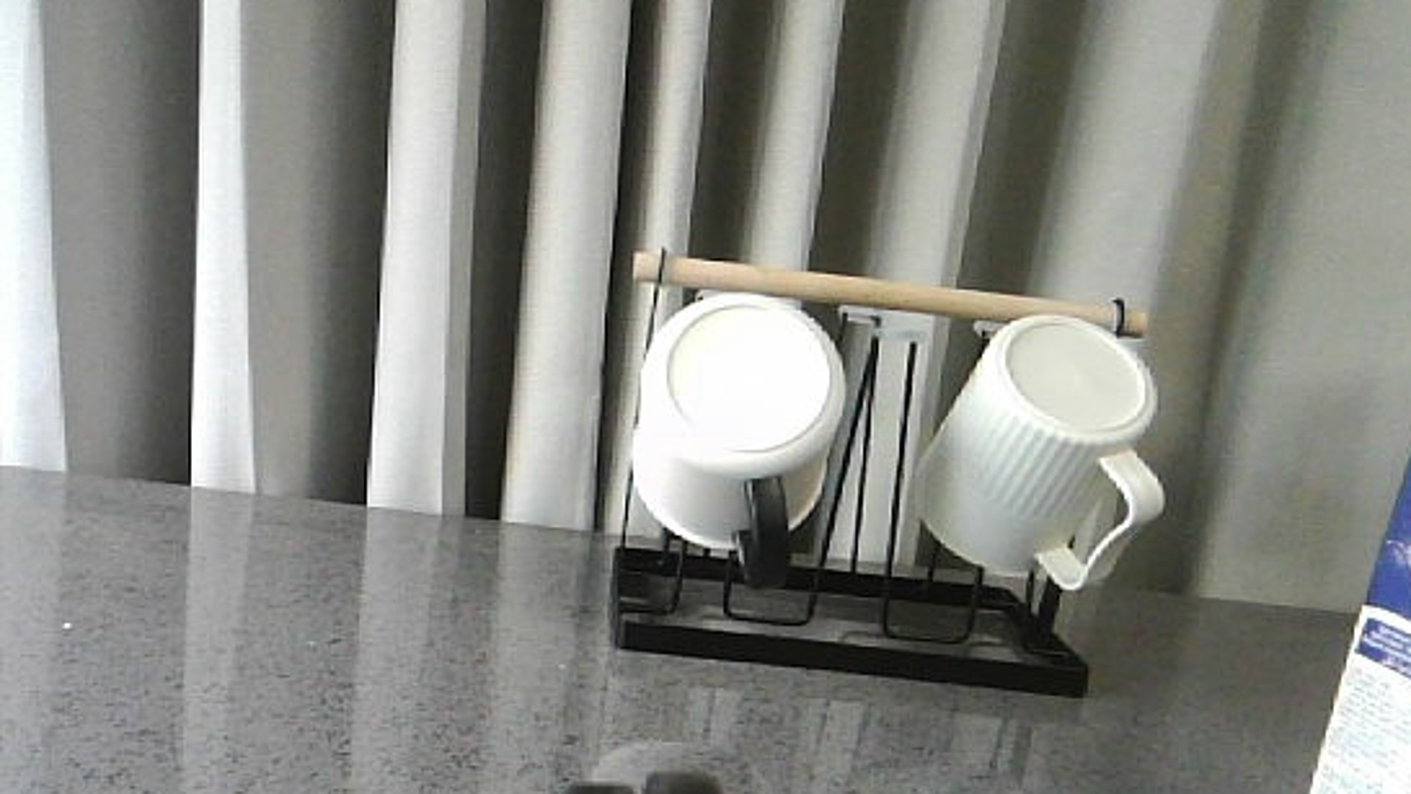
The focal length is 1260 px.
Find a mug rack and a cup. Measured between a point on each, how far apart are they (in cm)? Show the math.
Mug rack: pixel (952, 627), depth: about 66.6 cm
Cup: pixel (1055, 407), depth: about 53.9 cm
Gap in the image plane: about 10.3 cm
Depth gap = 66.6 - 53.9 = 12.7 cm
Distance = sqrt(gap in the image plane^2 + depth gap^2) = sqrt(10.3^2 + 12.7^2) = 16.4 cm
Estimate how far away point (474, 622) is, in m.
0.598
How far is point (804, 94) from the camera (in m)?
0.707
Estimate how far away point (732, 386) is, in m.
0.529
